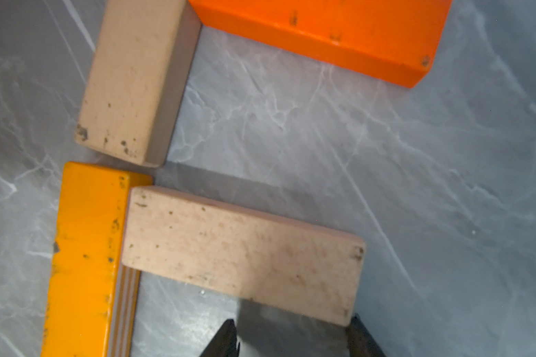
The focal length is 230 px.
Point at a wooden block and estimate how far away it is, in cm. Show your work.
Location: (277, 261)
Opposite edges: (127, 225), (358, 282)
Size in pixels = √((358 - 127)² + (282 - 225)²) = 238 px
Physical size ≈ 8.8 cm
Distance = focal length × physical size / size in pixels = 230 × 8.8 / 238 = 8.5 cm
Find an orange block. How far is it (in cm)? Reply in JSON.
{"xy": [378, 38], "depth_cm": 7.9}
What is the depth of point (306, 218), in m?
0.097
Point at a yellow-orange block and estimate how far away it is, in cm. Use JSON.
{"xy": [92, 293], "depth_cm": 9.1}
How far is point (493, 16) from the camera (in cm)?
8.8
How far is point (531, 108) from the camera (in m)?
0.089
